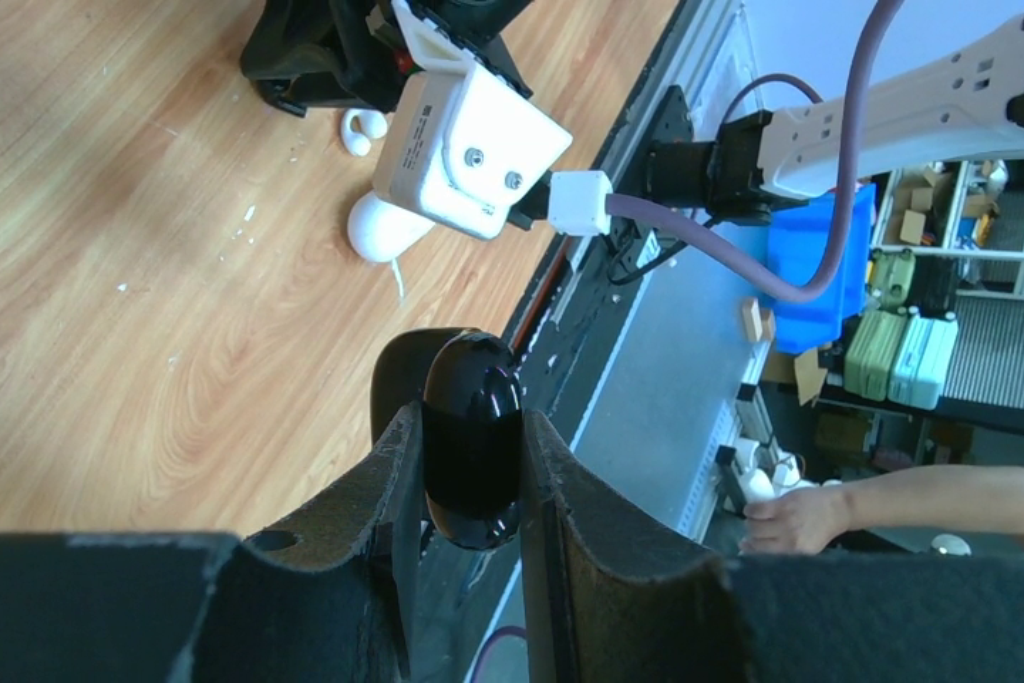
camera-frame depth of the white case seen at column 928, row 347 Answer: 364.2 cm.
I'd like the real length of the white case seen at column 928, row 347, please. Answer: 53.5 cm.
